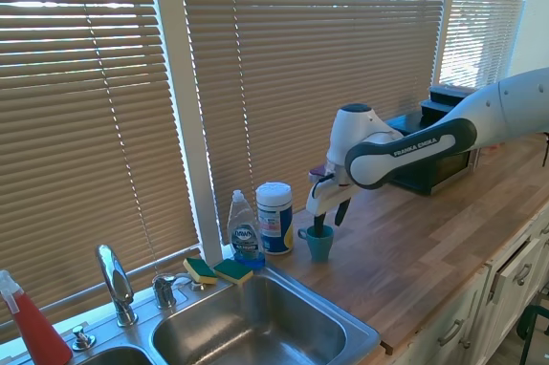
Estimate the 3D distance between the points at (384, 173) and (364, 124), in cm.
14.0
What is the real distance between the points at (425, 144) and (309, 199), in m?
0.311
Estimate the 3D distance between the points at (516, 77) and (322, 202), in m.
0.459
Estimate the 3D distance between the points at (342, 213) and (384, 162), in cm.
32.0
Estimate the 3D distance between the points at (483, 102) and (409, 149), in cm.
14.7
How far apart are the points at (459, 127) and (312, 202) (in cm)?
36.9
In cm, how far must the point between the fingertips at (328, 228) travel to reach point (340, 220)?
4.3
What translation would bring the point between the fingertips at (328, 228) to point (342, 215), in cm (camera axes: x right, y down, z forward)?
4.0, -3.7, 0.0
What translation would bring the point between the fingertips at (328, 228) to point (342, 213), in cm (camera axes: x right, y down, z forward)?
3.9, -4.2, -0.4
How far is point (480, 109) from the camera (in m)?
0.684
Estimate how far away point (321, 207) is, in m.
0.935
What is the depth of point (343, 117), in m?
0.842
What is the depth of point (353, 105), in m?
0.862
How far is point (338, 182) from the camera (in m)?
0.924
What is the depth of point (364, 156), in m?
0.767
